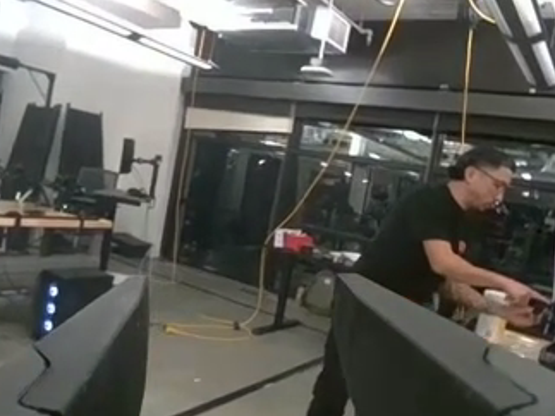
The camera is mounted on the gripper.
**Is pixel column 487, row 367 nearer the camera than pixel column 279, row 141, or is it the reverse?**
pixel column 487, row 367

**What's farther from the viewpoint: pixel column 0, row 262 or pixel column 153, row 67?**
pixel column 153, row 67

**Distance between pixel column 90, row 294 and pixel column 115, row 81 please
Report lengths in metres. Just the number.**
2.46

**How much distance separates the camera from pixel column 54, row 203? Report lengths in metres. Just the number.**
4.21

